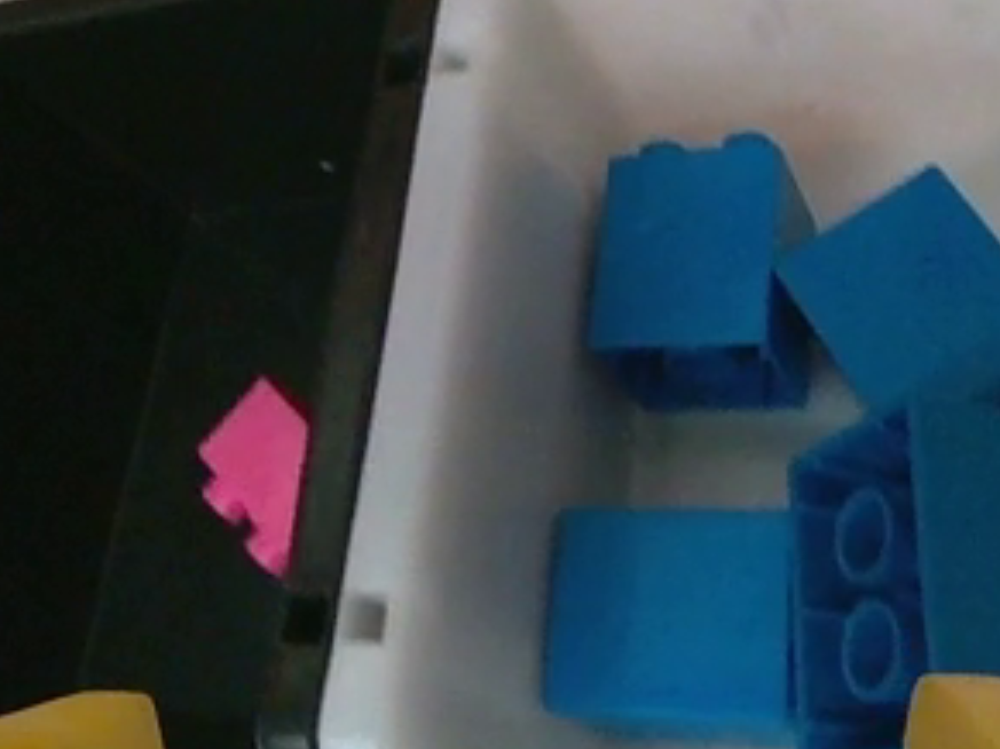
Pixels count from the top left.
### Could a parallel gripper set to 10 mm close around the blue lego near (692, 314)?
No.

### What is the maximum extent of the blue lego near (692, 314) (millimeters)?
48 mm.

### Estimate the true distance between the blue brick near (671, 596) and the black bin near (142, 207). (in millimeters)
167 mm.

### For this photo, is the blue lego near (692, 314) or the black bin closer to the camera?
The blue lego.

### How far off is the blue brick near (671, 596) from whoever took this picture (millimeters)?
208 mm.

